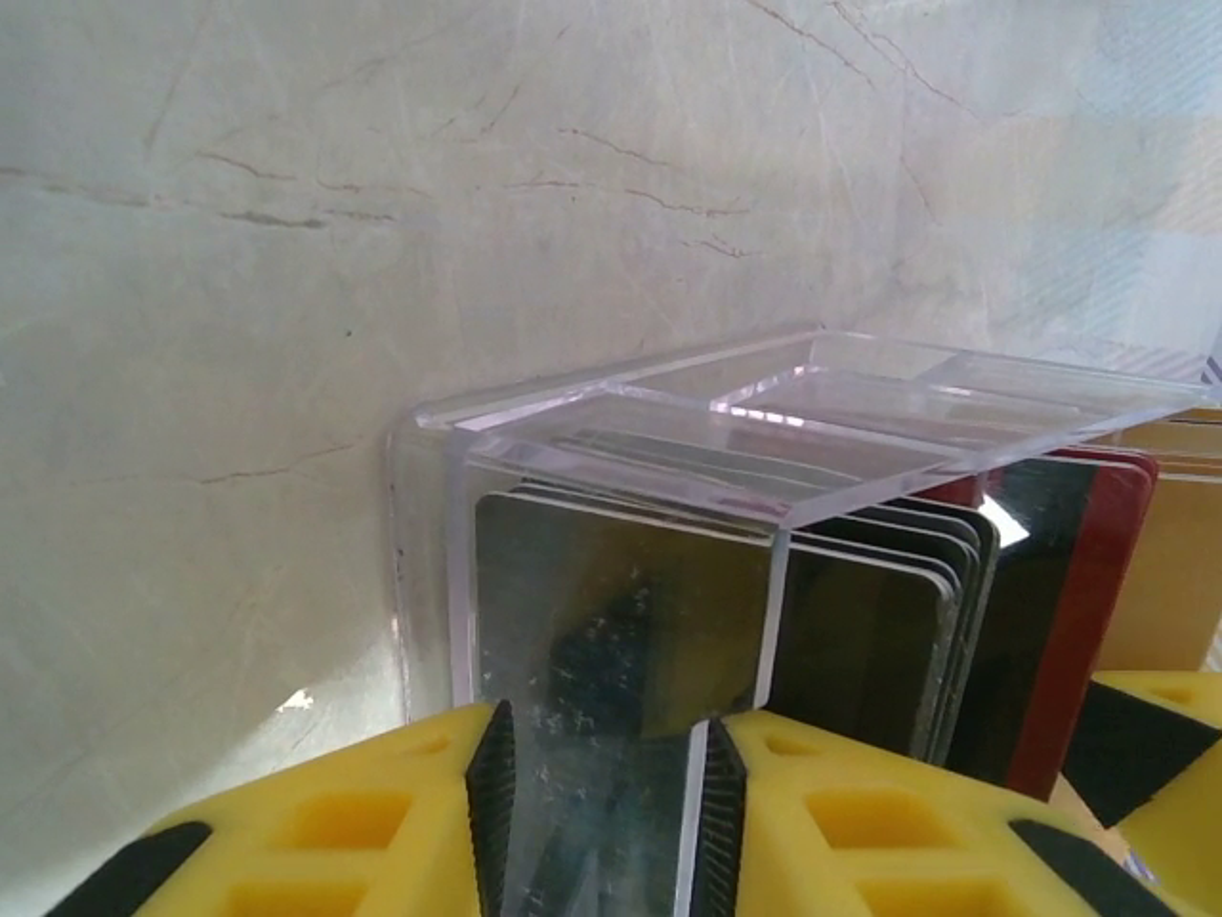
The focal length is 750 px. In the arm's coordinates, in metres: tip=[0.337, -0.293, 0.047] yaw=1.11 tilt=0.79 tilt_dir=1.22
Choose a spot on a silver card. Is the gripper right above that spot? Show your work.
Silver card: at (611, 612)
Going straight down, the gripper lands at: (606, 744)
Error right in the picture ≈ 0.002 m
Error up in the picture ≈ 0.019 m
Picture right, in the arm's axes = (cos(yaw), sin(yaw)) = (cos(1.11), sin(1.11)) = (0.445, 0.896)
Picture up, in the arm's axes = (-sin(yaw), cos(yaw)) = (-0.896, 0.445)
Move = error right · picture right + error up · picture up = 0.002 · (0.445, 0.896) + 0.019 · (-0.896, 0.445) = (-0.016, 0.010) m
Target = tip + move = (0.337, -0.293) + (-0.016, 0.010) = (0.321, -0.283) m
Distance to move = √((-0.016)² + 0.010²) = 0.019 m
Lined up (within 0.02 m)? 0.019 < 0.02, so yes
